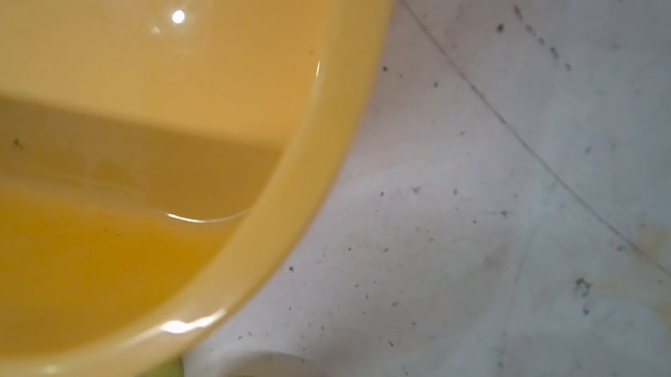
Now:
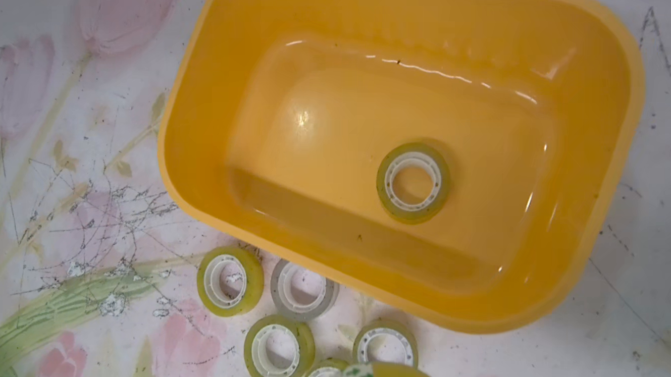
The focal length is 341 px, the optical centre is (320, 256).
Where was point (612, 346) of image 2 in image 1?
[537, 277]
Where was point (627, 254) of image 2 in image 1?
[557, 68]
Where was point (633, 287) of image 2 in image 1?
[571, 142]
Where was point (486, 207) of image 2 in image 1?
[256, 17]
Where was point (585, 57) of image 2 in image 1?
out of view
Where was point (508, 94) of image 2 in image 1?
out of view
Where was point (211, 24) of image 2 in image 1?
out of view
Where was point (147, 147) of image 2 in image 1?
out of view
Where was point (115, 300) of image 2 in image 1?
out of view
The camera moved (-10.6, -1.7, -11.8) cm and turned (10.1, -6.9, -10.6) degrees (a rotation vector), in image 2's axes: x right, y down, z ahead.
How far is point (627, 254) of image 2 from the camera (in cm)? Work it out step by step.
Match in image 1: (557, 68)
Lens distortion: small, but non-square pixels can throw off triangulation
Depth: about 20.7 cm
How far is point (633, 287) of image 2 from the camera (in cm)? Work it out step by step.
Match in image 1: (571, 142)
Lens distortion: small, but non-square pixels can throw off triangulation
Depth: about 20.5 cm
